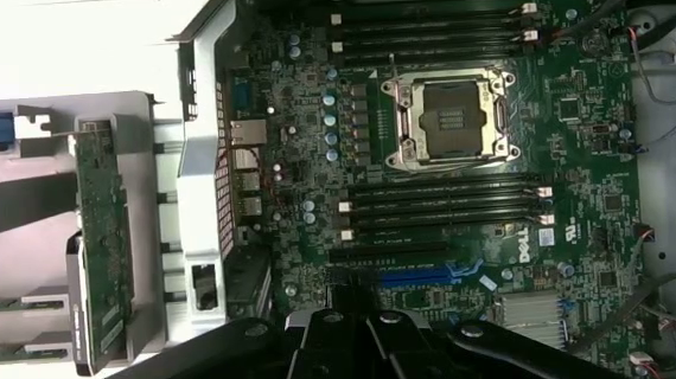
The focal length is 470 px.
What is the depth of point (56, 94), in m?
0.369
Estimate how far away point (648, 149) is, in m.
0.350
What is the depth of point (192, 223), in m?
0.202
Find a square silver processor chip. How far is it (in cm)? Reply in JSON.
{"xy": [450, 110], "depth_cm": 35.2}
